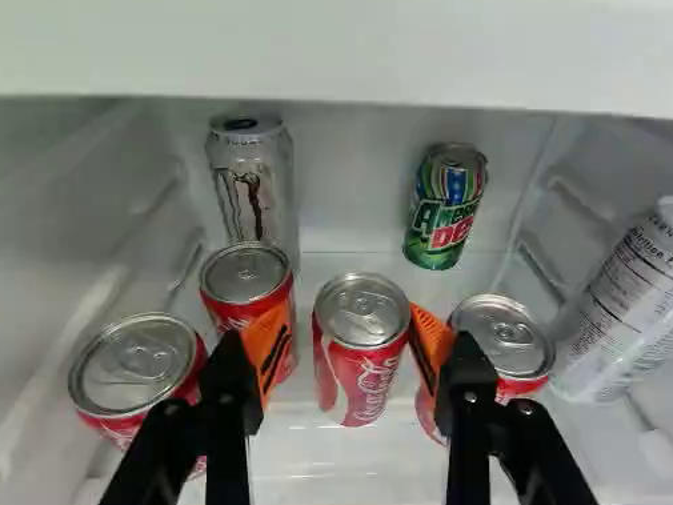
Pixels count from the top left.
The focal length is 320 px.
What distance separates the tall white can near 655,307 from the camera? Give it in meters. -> 0.176 m.
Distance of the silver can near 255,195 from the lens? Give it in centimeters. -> 24.6 cm.
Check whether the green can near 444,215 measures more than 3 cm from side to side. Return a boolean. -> True
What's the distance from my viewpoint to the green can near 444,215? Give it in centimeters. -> 30.0 cm.
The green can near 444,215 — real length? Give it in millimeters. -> 128 mm.
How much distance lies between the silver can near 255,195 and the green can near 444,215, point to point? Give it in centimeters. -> 17.2 cm.
